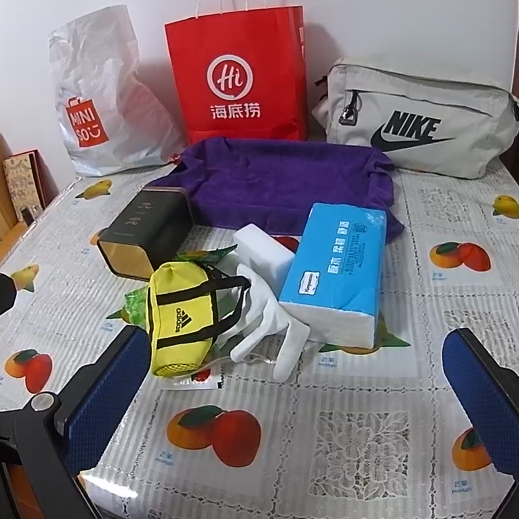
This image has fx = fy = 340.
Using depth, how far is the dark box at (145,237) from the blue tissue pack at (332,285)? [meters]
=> About 0.222 meters.
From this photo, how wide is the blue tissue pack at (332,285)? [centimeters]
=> About 8.7 centimeters.
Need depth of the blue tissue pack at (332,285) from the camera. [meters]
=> About 0.307 meters.
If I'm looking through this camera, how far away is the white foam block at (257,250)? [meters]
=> About 0.363 meters.
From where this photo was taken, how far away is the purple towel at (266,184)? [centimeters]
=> About 55.2 centimeters.
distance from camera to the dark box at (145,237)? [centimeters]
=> About 37.3 centimeters.
